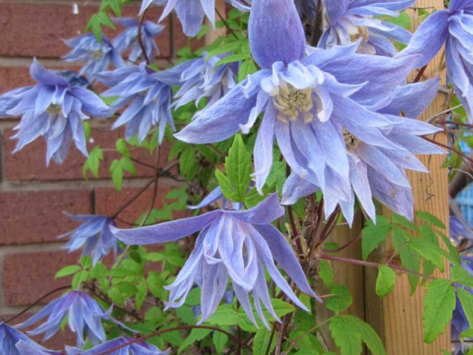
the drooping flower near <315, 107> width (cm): 8
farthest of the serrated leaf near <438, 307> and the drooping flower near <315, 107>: serrated leaf
